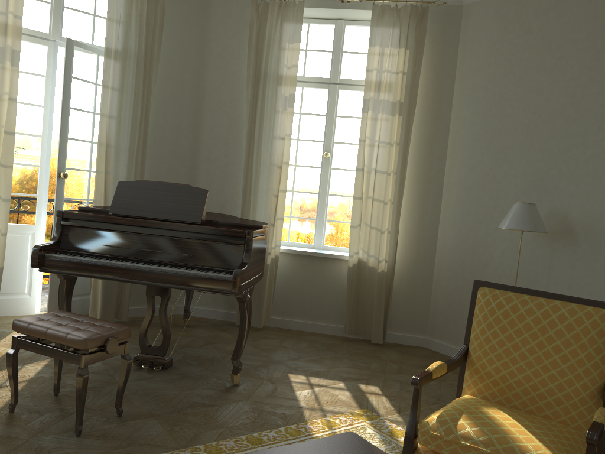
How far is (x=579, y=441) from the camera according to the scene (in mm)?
2115

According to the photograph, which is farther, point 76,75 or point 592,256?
point 76,75

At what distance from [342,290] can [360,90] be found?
2187mm

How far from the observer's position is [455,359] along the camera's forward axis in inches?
101

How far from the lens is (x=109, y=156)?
16.3ft

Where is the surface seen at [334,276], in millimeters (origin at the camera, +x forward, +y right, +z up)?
(5558, 342, -530)

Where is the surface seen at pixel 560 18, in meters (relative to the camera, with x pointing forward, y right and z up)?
(4.45, 2.19, 1.77)

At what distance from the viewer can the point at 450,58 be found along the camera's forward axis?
529 cm

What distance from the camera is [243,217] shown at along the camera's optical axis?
17.9 ft

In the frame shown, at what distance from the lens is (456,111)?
17.3ft

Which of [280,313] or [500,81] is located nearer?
[500,81]

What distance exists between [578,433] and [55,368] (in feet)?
9.74

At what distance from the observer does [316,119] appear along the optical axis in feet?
19.2

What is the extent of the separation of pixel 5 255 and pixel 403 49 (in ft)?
13.7

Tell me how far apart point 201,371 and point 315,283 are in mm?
1847

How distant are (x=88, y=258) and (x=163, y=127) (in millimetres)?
2206

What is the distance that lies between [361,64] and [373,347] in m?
3.02

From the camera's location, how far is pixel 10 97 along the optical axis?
451cm

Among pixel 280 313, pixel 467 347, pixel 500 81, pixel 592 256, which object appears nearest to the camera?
pixel 467 347

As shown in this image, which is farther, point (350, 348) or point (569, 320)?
point (350, 348)

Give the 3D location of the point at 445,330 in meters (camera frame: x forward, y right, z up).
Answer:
(5.25, 1.44, -1.04)

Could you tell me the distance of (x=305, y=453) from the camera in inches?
75.4

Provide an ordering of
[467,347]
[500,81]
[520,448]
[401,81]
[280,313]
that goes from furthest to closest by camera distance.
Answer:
[280,313] > [401,81] > [500,81] > [467,347] > [520,448]
